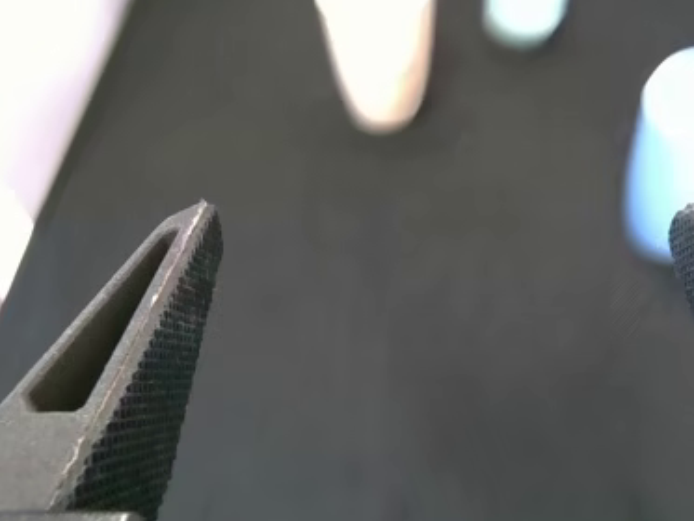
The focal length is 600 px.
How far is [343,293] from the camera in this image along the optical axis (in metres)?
0.37

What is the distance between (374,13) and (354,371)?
22.2 cm

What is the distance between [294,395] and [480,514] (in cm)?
11.6

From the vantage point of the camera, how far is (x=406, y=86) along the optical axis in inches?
16.59

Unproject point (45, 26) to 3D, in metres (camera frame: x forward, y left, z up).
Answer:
(0.500, 0.243, 0.189)

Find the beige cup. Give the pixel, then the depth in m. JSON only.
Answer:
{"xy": [378, 34], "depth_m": 0.385}

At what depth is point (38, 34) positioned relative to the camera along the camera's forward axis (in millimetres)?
491

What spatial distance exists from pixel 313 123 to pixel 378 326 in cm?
19.6

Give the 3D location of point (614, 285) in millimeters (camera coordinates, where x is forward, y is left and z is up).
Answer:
(346, -160, -15)

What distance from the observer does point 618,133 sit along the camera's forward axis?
1.387 ft

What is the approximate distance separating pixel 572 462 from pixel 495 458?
0.04 metres

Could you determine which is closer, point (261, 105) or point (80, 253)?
point (80, 253)

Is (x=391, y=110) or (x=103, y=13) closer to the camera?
(x=391, y=110)

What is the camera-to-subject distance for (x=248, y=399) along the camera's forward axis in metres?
0.34

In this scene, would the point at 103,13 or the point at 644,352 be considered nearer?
the point at 644,352

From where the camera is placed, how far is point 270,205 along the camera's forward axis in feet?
1.40

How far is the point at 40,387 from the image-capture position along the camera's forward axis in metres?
0.09

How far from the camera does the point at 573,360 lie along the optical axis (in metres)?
0.32
